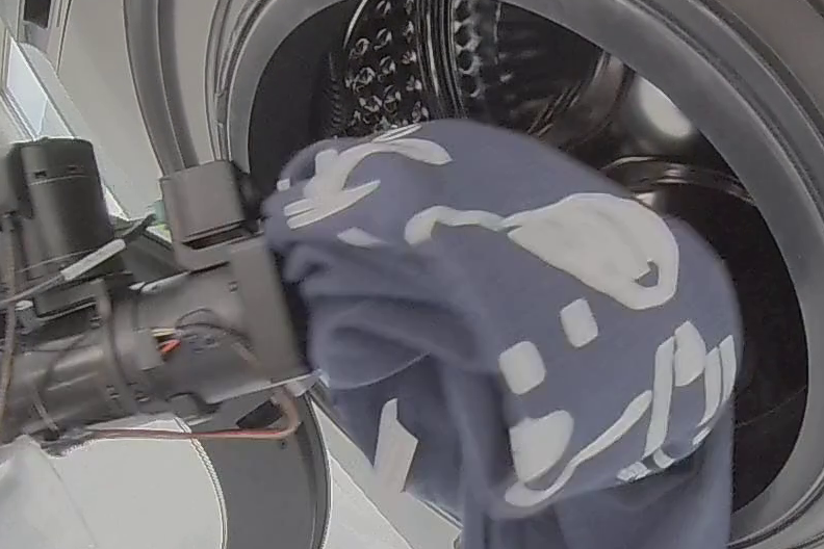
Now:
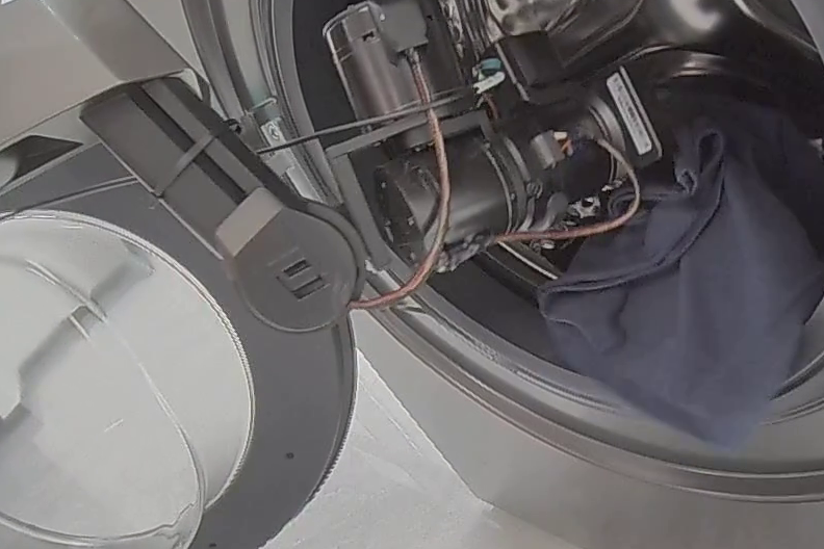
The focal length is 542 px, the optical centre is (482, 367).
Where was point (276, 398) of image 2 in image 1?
[247, 514]
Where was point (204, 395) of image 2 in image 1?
[174, 519]
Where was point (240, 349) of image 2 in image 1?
[207, 460]
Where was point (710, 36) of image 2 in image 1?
[687, 145]
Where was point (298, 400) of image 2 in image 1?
[270, 520]
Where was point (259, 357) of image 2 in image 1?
[225, 469]
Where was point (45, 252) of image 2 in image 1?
hidden
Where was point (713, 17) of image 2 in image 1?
[684, 127]
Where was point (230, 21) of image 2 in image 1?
[194, 152]
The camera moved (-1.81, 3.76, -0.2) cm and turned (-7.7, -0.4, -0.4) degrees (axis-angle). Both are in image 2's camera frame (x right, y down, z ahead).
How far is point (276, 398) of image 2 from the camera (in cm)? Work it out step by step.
Same point in image 1: (247, 514)
Lens distortion: too large to triangulate
Depth ≈ 40.2 cm
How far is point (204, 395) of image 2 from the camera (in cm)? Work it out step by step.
Same point in image 1: (174, 519)
Lens distortion: too large to triangulate
Depth ≈ 34.9 cm
